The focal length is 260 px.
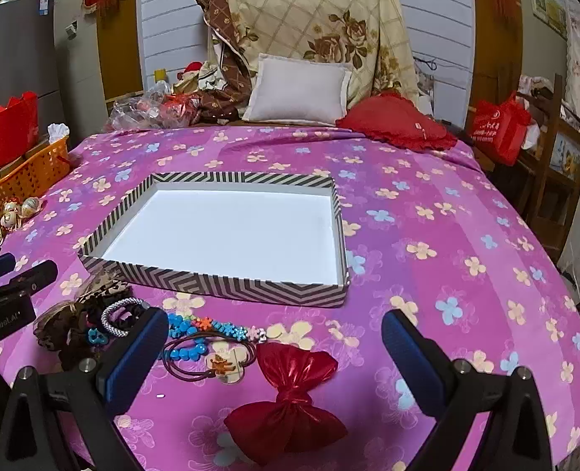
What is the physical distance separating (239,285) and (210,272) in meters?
0.067

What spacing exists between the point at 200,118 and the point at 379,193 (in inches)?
34.08

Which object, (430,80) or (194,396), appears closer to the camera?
(194,396)

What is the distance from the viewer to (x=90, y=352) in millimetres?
175

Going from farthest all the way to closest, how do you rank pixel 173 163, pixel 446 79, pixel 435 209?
1. pixel 446 79
2. pixel 173 163
3. pixel 435 209

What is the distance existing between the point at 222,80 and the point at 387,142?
747 millimetres

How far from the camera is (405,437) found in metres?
0.144

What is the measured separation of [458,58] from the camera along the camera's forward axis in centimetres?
81.7

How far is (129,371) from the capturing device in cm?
6.4

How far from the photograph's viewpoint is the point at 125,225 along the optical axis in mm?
346

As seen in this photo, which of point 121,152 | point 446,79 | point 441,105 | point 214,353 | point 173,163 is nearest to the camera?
point 214,353

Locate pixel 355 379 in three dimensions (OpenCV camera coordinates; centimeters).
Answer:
(5.8, 12.3, 19.1)

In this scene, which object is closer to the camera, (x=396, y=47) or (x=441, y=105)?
(x=396, y=47)

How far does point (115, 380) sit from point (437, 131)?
2.890ft

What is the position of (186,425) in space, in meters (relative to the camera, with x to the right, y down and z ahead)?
(-0.080, 0.153, 0.151)

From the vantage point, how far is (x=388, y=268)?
0.298 meters

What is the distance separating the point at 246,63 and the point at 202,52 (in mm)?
310

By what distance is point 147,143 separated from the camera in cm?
69.5

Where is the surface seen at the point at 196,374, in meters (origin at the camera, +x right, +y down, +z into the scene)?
(-0.079, 0.120, 0.186)

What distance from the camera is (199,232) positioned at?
0.341 meters

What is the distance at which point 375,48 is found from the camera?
31.58 inches

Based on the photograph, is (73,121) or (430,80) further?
(73,121)

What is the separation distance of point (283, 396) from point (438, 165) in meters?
0.657
